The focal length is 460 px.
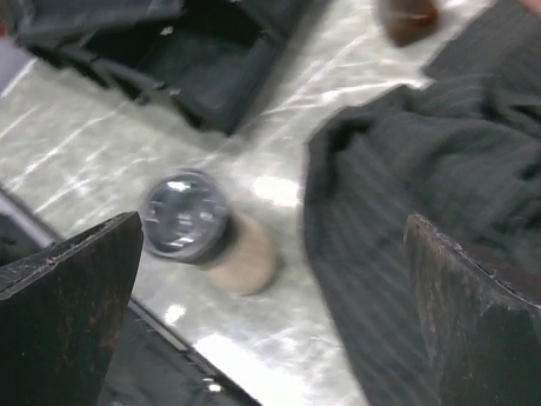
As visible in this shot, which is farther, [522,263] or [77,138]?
[77,138]

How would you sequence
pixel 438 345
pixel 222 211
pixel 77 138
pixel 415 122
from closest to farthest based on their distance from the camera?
1. pixel 438 345
2. pixel 222 211
3. pixel 415 122
4. pixel 77 138

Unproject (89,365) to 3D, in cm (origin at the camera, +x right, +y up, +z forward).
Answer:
(-4.5, -4.0, 11.9)

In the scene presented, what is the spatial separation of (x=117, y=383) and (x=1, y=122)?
14.52 inches

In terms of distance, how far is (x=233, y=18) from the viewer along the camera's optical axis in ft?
1.490

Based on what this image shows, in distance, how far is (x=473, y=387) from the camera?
0.096 metres

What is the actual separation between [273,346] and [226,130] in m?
0.197

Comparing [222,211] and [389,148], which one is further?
[389,148]

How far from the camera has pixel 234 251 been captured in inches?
13.01

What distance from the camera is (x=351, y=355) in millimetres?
334

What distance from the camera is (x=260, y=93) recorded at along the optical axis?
0.477m

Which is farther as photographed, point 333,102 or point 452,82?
point 333,102

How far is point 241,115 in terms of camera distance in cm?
47.4

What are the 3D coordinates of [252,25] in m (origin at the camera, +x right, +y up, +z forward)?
(-0.018, 0.176, 0.447)

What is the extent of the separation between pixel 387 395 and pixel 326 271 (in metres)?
0.093

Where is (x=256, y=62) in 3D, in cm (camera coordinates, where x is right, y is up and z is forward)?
(-1.3, 13.8, 44.7)

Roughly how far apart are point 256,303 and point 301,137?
160mm

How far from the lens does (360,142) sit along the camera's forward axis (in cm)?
36.6

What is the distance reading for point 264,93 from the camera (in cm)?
47.6

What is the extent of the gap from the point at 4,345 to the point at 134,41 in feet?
1.603

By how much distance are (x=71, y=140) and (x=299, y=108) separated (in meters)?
0.270

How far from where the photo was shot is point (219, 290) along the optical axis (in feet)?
1.364

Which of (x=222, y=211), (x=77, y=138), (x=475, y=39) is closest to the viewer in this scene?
(x=222, y=211)
